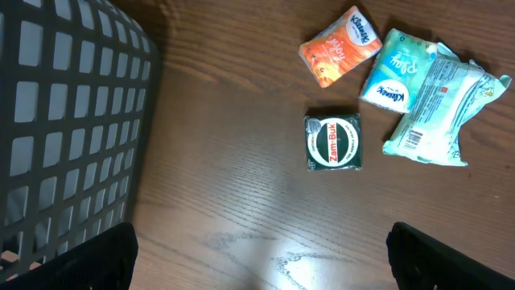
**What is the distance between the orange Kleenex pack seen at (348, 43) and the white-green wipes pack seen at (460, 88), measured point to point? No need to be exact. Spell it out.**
One hundred seventeen millimetres

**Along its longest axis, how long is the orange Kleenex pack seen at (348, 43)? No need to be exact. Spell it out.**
Seventy-four millimetres

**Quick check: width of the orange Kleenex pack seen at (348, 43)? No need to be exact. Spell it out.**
Forty-nine millimetres

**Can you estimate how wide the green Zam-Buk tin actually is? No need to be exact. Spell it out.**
Sixty millimetres

